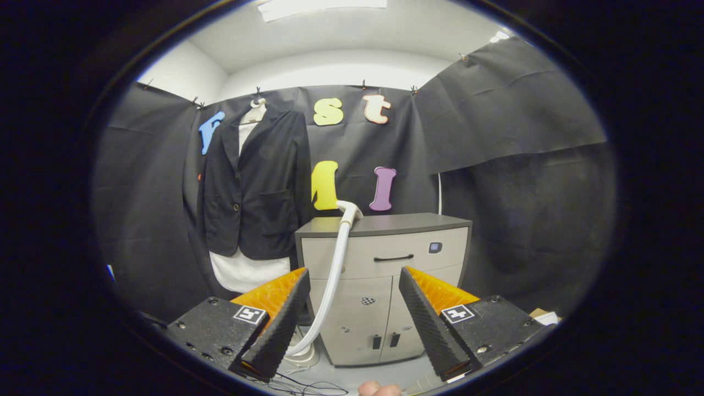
- Is the camera closer to the spot at (x=481, y=117) than to the spot at (x=435, y=110)?
= yes
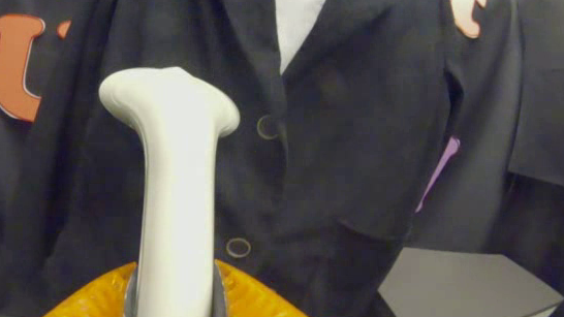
- Is the camera closer to the spot at (x=31, y=108) than to the spot at (x=136, y=7)?
= no
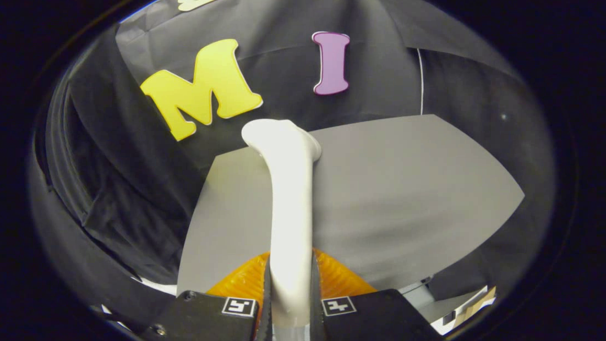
- Is the camera closer to the spot at (x=212, y=71) than to the spot at (x=307, y=271)?
= no
